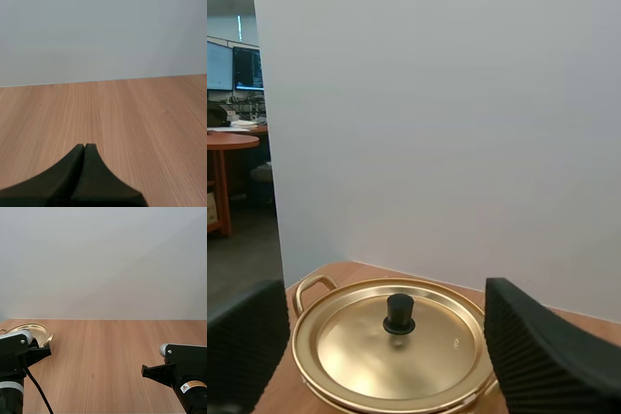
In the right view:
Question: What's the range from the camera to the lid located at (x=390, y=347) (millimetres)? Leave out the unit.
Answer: 270

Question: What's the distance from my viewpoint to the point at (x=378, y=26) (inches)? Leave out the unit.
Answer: 18.0

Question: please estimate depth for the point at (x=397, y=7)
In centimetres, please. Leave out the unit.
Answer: 44.1

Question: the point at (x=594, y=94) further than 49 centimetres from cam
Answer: no

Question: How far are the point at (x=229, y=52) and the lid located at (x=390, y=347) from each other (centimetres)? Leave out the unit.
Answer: 340.9

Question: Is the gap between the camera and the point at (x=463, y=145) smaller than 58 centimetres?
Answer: yes

